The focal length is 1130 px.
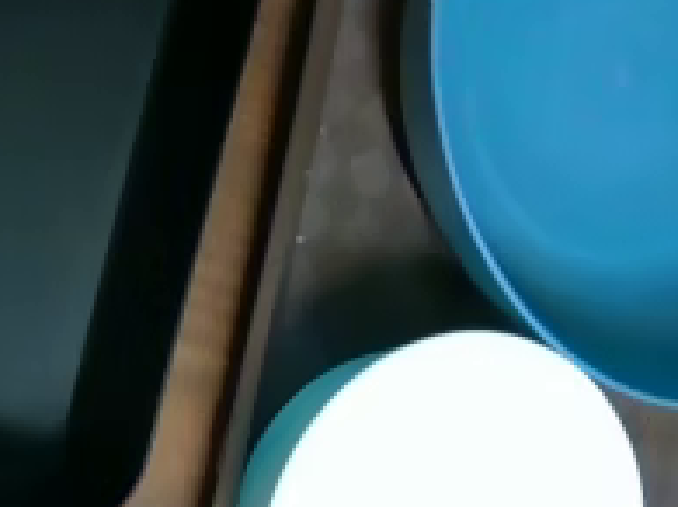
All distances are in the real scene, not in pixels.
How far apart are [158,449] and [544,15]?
17.8cm

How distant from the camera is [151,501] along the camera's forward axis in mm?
308

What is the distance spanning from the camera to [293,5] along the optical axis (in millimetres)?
326

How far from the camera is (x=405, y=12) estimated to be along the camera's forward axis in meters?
0.323

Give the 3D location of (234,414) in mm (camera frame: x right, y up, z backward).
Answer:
(-30, -45, -313)

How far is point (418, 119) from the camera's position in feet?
1.048

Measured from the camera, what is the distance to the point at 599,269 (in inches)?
14.74

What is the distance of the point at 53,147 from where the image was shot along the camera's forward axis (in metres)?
0.294

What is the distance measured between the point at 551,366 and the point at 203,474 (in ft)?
0.328

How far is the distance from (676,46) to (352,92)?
118mm

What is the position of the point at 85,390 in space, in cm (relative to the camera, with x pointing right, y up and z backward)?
(-6.8, -3.7, -29.4)

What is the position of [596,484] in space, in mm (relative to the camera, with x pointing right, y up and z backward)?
(71, -66, -330)

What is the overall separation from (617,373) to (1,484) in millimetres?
176

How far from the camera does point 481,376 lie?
323 mm

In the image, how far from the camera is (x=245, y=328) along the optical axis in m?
0.320

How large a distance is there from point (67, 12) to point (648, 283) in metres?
0.204

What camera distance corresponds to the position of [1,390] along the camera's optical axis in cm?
28.8
